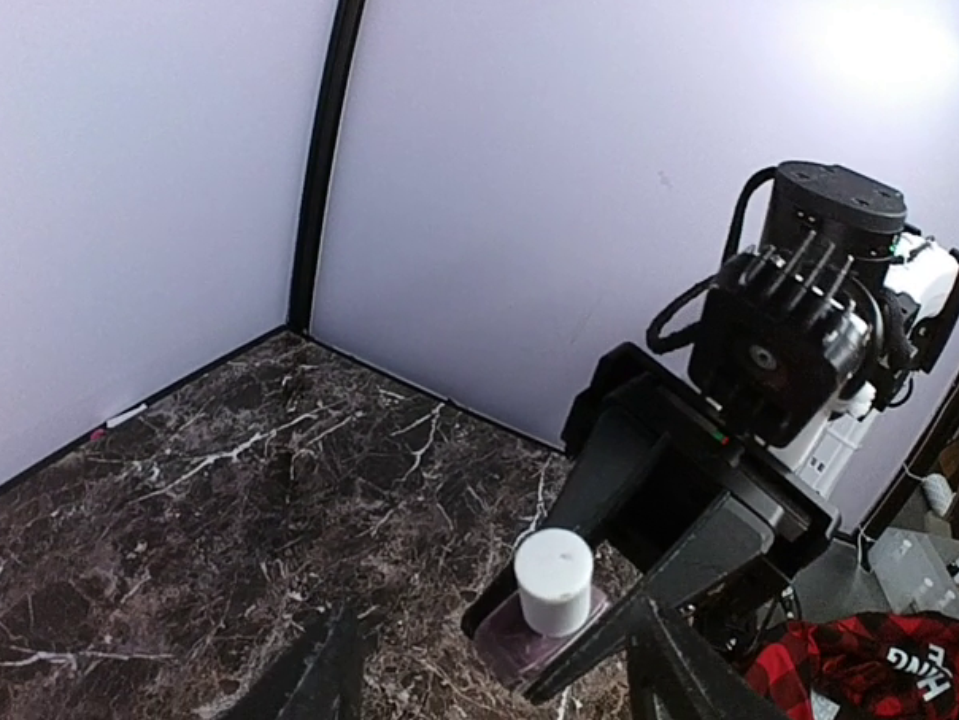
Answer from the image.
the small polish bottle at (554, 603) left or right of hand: right
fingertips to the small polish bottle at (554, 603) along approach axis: 11mm
